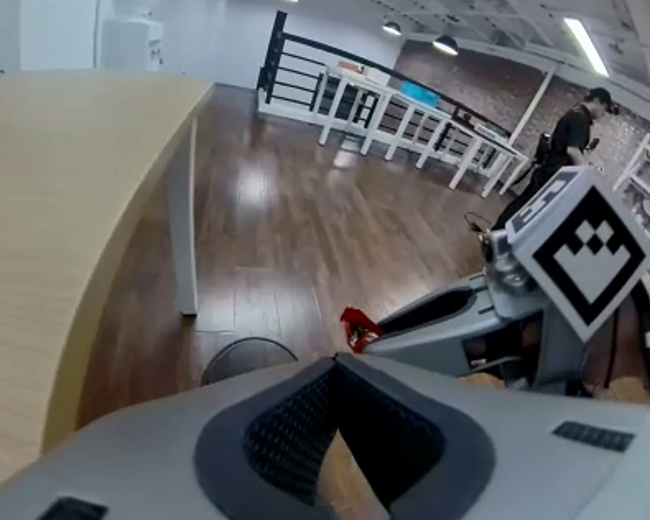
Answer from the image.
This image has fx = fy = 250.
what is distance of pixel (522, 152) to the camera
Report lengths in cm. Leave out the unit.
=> 366.5
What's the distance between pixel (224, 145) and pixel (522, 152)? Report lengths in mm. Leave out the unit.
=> 5075
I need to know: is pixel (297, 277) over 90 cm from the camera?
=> Yes
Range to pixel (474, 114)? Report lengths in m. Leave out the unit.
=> 3.167
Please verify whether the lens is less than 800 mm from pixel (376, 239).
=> No
